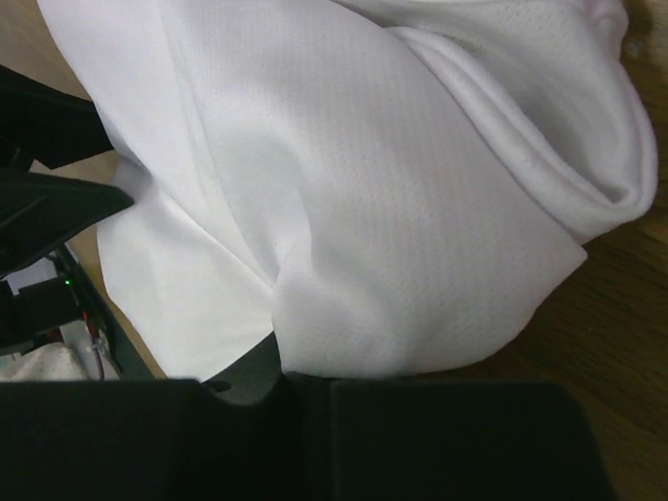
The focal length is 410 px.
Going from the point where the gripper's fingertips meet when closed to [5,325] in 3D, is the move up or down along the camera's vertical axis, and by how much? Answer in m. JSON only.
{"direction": "down", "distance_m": 0.065}

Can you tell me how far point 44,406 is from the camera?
0.03 meters

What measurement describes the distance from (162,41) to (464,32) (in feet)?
0.34

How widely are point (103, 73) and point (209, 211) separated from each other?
8.1cm

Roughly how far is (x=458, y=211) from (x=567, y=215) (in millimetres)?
21

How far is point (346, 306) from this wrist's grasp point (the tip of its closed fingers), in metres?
0.07

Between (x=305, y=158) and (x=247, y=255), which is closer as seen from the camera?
(x=305, y=158)

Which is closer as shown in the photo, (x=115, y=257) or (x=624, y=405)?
(x=624, y=405)

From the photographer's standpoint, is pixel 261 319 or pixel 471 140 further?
pixel 261 319

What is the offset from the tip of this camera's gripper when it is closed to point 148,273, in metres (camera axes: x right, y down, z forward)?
(-0.087, -0.009, 0.052)

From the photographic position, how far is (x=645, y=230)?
78 mm

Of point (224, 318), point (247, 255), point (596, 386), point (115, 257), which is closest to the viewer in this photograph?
point (596, 386)

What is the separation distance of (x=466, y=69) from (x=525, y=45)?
0.01 meters

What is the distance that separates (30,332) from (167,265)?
0.43 metres

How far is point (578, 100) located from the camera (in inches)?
2.85

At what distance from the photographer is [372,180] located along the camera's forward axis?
0.07 meters

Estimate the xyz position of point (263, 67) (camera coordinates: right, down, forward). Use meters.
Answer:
(-0.016, -0.042, 0.091)

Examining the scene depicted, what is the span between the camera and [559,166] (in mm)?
73

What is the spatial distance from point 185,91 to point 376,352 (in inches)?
4.14

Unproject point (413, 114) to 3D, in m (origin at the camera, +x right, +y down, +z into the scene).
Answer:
(0.014, -0.026, 0.076)

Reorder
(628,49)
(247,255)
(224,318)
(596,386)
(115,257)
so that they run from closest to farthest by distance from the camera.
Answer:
(628,49) < (596,386) < (247,255) < (224,318) < (115,257)

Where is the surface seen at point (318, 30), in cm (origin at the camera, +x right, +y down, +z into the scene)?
(-0.4, -4.9, 9.0)

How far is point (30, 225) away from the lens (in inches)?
7.70

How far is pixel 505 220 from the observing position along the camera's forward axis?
7.2 cm

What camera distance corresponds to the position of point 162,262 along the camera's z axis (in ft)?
0.63

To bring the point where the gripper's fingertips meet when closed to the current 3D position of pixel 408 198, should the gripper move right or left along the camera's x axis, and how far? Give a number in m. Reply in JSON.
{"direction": "right", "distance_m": 0.019}

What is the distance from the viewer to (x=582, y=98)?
0.235 ft
